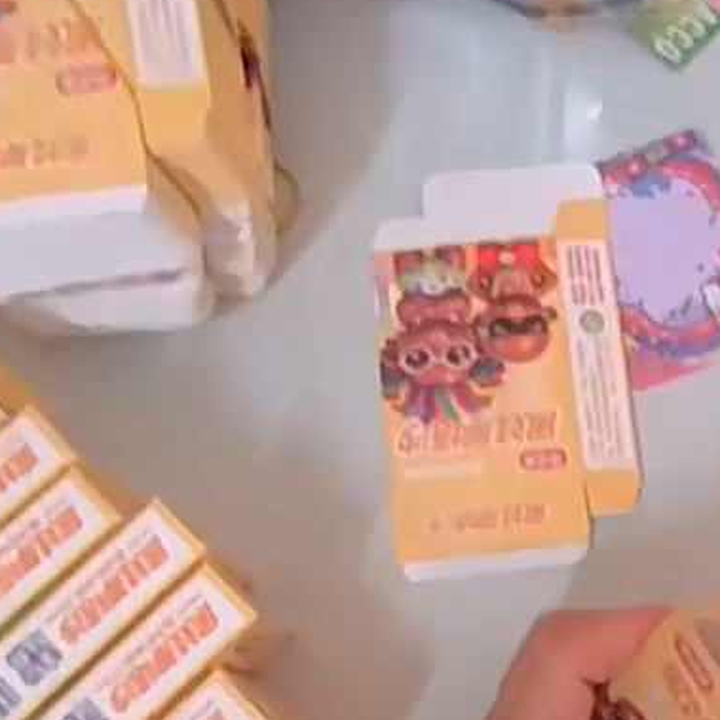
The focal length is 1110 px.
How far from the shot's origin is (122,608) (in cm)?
30.4

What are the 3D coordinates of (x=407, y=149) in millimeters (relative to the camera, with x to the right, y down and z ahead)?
(19, -74, 423)

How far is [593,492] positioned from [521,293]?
7.5 cm

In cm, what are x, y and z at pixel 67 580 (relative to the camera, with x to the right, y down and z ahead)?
(-7.7, 6.0, 30.9)

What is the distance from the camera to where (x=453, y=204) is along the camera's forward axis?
16.20 inches

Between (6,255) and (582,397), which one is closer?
(6,255)

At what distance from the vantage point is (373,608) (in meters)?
0.358

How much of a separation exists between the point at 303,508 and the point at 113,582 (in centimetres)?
8.4

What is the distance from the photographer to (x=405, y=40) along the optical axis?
1.426 feet

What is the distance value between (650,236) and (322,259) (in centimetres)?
11.6

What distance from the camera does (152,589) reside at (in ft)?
1.000

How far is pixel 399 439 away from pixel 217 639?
0.105m

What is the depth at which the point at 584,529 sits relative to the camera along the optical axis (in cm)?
35.7

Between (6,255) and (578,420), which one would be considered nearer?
(6,255)

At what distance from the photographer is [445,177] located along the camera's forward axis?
1.368 feet

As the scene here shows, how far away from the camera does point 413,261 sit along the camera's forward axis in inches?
15.79

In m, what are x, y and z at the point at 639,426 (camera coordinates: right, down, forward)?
(0.094, 0.022, 0.369)

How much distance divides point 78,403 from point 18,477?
8.1 centimetres

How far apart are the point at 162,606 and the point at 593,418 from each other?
0.154 meters

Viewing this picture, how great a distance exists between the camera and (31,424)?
32.6 centimetres
